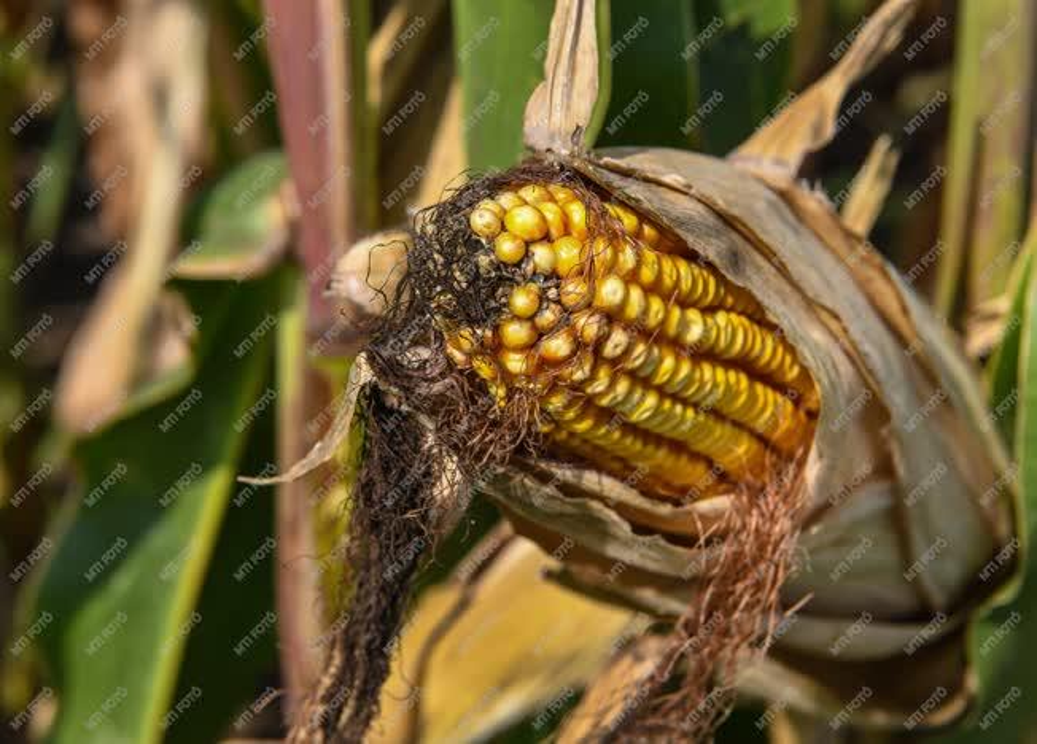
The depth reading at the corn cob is 39.5 centimetres.
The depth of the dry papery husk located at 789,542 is 44.6 centimetres.
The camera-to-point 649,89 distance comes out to 50.8 centimetres.
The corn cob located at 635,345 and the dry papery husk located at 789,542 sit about 7.5 centimetres from each other.
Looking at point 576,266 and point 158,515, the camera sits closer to point 576,266.
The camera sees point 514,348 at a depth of 38.8 centimetres.
